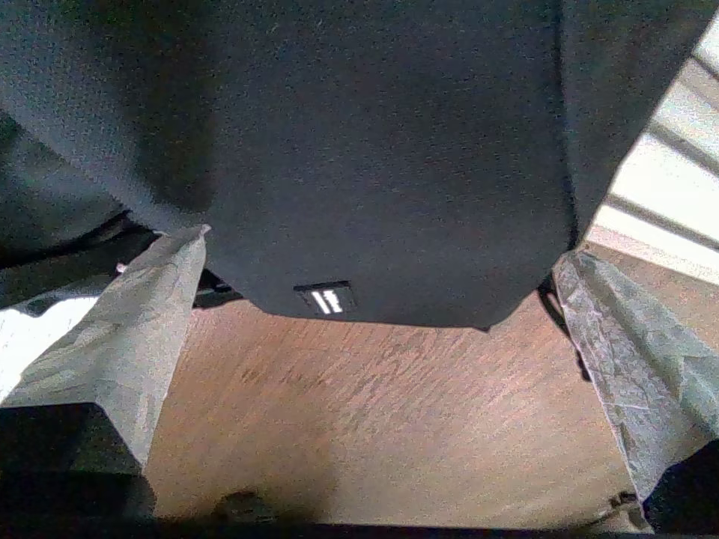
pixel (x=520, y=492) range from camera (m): 1.19
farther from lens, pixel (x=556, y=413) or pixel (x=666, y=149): pixel (x=556, y=413)
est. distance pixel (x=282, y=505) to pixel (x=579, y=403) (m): 0.52
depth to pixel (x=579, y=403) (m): 0.83
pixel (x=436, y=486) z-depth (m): 0.91
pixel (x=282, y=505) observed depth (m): 0.70
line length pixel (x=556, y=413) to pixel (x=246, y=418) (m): 0.57
